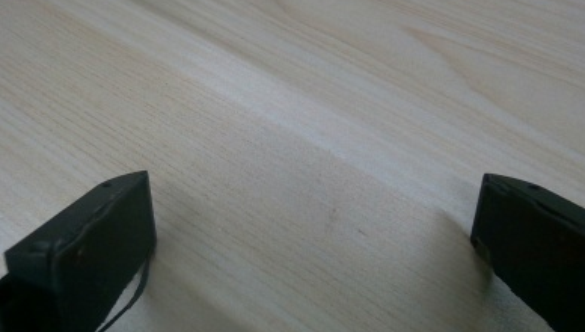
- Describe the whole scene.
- Two dark gripper fingers reach in from the lower left and lower right, with an open gap between them. Behind them is a pale, wood-grained surface with a couple of small dark marks, and a thin dark cord or wire shows beside the left finger. Nothing is being held.
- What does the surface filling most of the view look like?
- It is a pale surface with a light wood-grain pattern.
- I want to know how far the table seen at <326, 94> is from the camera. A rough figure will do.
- Approximately 12 centimeters.
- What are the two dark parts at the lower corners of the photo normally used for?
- They are gripper fingers, normally used for grasping and holding objects.
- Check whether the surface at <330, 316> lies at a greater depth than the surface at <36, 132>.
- no
